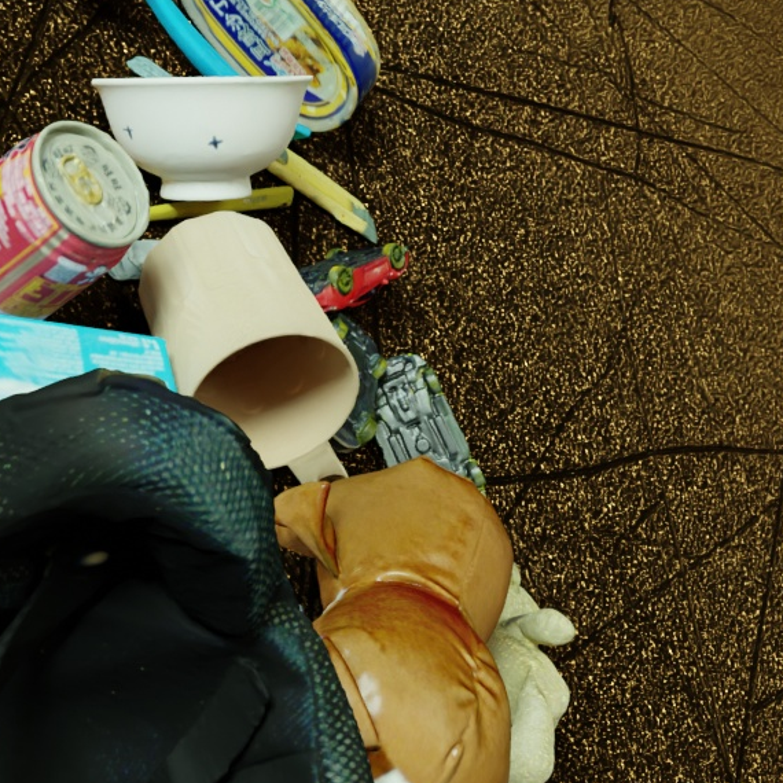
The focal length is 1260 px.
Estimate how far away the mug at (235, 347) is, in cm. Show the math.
Endpoints: (180, 221), (341, 476)
Physical size ~ 14.9 cm
Size in pixels = sqrt((341 - 180)**2 + (476 - 221)**2) = 302 px
Depth = focal length * physical size / size in pixels = 1260 * 14.9 / 302 = 62.2 cm
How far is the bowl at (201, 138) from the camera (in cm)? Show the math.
Endpoints: (91, 81), (310, 80)
Physical size ~ 11.8 cm
Size in pixels = sqrt((310 - 91)**2 + (81 - 80)**2) = 219 px
Depth = focal length * physical size / size in pixels = 1260 * 11.8 / 219 = 67.9 cm
